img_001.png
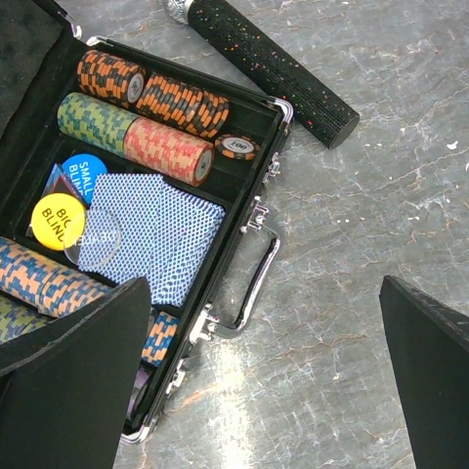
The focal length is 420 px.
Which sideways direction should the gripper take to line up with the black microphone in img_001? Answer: right
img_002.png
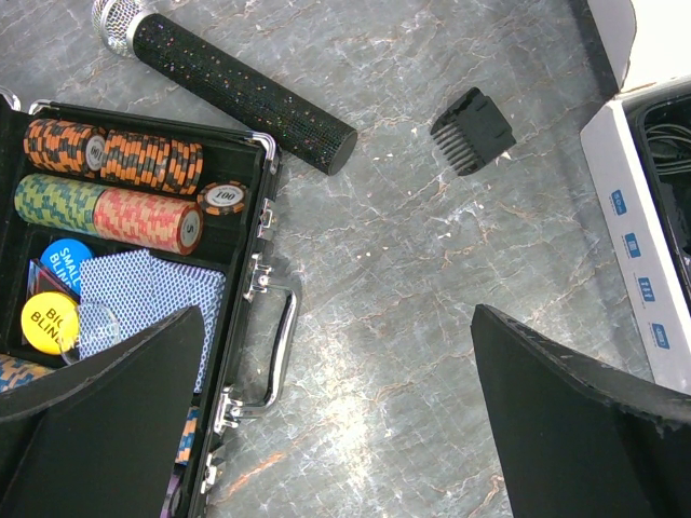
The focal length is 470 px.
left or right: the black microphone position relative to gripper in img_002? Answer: left
